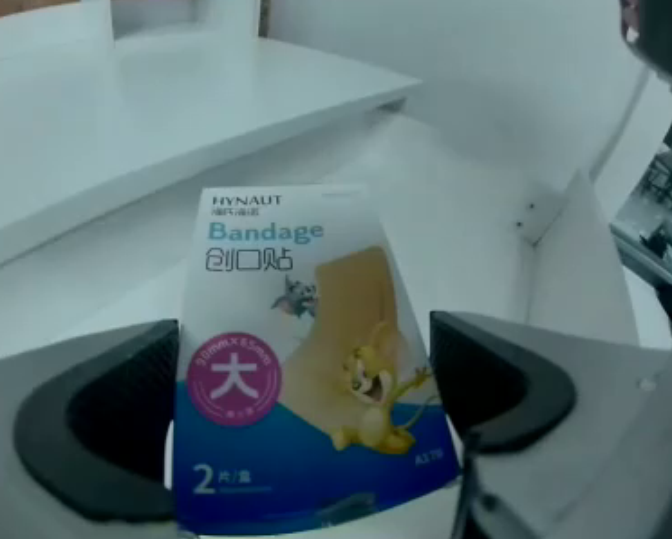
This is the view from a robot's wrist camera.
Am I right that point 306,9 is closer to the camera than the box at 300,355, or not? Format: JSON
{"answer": false}

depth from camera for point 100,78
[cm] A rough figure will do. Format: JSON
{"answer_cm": 15}

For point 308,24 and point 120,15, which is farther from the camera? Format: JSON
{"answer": "point 308,24"}

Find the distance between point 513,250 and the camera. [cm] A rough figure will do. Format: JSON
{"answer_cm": 33}

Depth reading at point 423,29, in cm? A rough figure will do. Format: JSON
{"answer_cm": 48}

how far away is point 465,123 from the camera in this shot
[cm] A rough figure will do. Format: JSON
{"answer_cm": 58}

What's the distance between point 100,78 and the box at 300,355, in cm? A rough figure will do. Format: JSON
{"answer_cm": 29}

